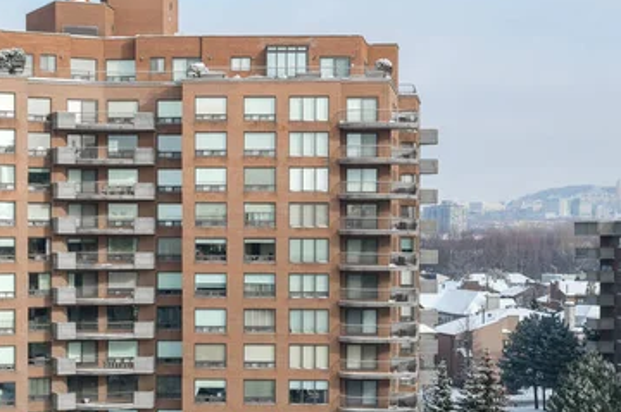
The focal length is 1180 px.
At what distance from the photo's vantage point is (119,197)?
7427 cm

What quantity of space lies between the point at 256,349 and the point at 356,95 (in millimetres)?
16929

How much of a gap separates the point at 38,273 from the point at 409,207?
24.5m

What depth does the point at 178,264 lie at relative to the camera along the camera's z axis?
75.2 meters

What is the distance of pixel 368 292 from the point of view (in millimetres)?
73719

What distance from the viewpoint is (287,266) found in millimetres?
73263

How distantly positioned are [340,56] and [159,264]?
58.6 ft

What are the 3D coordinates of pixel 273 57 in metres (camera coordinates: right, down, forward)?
(-2.40, -9.65, 77.22)

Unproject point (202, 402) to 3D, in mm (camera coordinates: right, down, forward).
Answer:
(-6711, 12248, 73451)

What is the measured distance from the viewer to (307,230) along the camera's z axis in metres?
73.2

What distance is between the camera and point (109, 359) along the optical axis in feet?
246

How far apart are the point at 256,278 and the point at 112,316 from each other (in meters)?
9.68

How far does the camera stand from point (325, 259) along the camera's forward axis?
240ft

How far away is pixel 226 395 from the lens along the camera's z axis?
7333 cm

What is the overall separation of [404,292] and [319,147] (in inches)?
429

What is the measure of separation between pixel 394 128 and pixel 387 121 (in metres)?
0.62

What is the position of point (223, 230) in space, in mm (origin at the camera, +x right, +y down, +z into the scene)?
(-5392, 1503, 73397)

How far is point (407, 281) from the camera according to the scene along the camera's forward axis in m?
79.3
